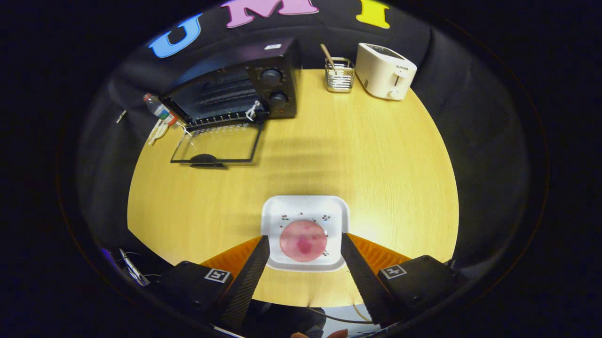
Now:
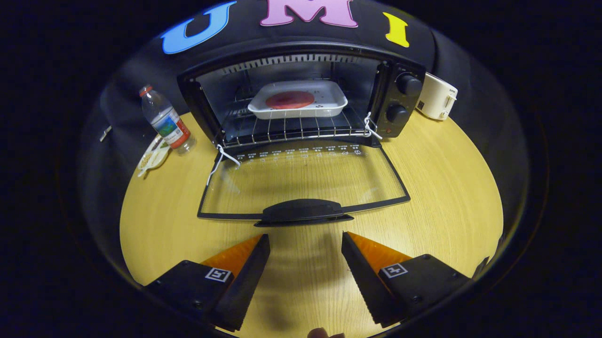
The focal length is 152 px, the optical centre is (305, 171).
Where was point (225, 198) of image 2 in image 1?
[189, 153]
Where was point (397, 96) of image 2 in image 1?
[269, 89]
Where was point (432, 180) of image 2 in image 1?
[314, 152]
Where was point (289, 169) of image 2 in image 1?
[219, 138]
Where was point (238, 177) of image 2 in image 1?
[197, 142]
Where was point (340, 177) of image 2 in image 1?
[239, 143]
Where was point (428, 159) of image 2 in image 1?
[328, 134]
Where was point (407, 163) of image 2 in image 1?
[295, 136]
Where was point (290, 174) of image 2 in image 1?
[218, 141]
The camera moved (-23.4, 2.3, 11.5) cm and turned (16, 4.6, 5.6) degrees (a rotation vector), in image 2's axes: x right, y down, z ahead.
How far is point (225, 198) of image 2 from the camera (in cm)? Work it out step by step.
In image 1: (189, 153)
Lens distortion: too large to triangulate
Estimated depth ~ 18.4 cm
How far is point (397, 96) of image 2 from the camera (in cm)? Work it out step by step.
In image 1: (269, 89)
Lens distortion: too large to triangulate
Estimated depth ~ 15.9 cm
